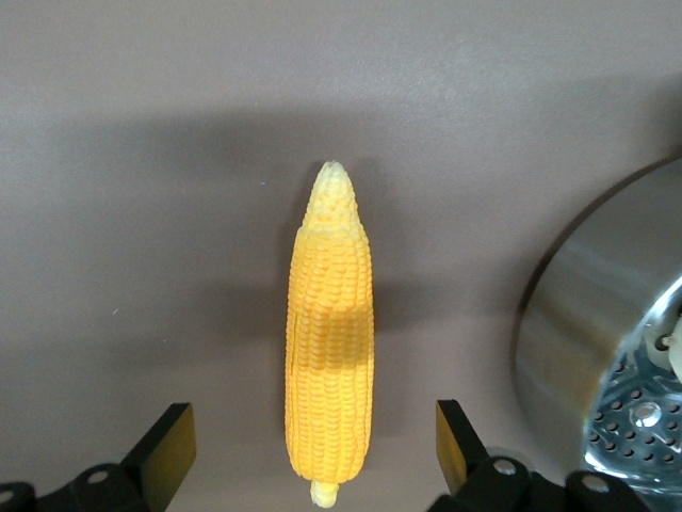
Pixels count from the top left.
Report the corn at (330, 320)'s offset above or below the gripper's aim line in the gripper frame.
Up: 24 millimeters.

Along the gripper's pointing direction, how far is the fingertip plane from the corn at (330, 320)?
43 millimeters.

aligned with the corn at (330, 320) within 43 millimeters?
Yes.

